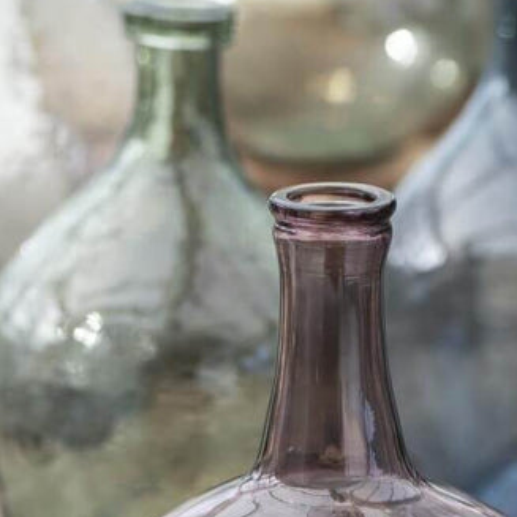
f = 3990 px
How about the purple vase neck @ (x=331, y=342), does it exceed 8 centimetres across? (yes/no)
no

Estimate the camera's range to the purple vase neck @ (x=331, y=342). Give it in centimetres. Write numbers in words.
one hundred thirty-five centimetres

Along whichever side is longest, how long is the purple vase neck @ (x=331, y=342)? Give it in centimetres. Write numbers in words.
ten centimetres

